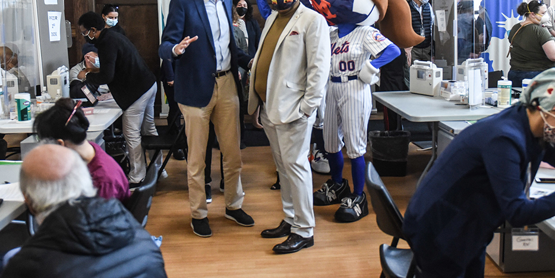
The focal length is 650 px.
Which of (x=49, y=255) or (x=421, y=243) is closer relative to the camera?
(x=49, y=255)

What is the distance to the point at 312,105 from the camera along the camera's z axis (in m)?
3.80

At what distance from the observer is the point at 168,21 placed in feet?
13.6

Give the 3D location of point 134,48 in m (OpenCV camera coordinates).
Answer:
(-1.10, -0.70, 5.17)

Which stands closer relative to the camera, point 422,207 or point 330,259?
point 422,207

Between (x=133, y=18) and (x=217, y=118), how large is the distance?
4617mm

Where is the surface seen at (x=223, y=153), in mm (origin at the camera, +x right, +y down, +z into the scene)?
(-352, 92, 4413)

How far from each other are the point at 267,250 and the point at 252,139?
329cm

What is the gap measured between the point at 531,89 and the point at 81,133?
1.75 m

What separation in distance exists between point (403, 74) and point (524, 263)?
3.31 metres

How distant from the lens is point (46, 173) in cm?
185

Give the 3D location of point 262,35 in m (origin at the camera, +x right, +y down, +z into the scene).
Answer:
(-0.09, -0.65, 4.08)

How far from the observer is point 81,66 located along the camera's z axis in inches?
241

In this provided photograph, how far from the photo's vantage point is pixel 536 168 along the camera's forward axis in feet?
7.59

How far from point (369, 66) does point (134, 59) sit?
1.88 meters

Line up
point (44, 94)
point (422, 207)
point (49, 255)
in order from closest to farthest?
point (49, 255) → point (422, 207) → point (44, 94)

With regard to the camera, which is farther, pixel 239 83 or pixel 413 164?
pixel 413 164

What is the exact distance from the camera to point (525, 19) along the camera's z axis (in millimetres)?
5862

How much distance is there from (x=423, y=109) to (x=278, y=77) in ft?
4.01

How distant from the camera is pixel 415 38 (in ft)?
16.5

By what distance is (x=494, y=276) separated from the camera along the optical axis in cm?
362

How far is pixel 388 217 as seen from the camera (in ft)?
8.64

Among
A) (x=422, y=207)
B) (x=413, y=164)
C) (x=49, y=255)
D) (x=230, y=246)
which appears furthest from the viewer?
(x=413, y=164)
